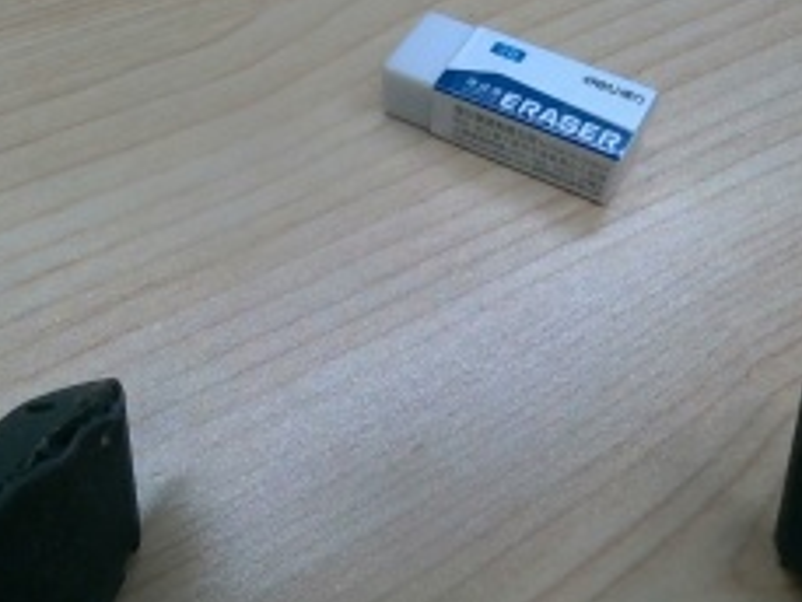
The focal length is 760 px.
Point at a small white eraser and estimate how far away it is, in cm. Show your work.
Location: (527, 106)
Opposite edges: (395, 53), (629, 146)
Span in pixels = √((629 - 395)² + (146 - 53)²) = 252 px
Actual span ≈ 4.2 cm
Distance from the camera = focal length · actual span / span in pixels = 760 · 4.2 / 252 = 12.7 cm
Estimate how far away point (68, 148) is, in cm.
13.2
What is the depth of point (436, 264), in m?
0.121
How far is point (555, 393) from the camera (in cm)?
11.1
